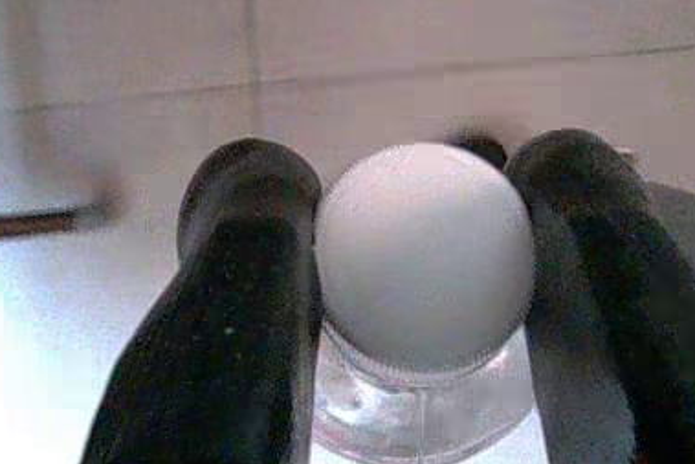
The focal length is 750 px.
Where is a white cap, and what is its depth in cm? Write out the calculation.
Position in the image: (422, 232)
Opposite edges: (424, 143), (424, 371)
Apparent size = 371 - 143 = 228 px
True size ≈ 2.7 cm
Distance = focal length · true size / apparent size = 750 · 2.7 / 228 = 8.9 cm
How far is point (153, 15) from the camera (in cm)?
65.9
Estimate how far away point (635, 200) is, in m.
0.081
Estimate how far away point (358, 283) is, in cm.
8.4
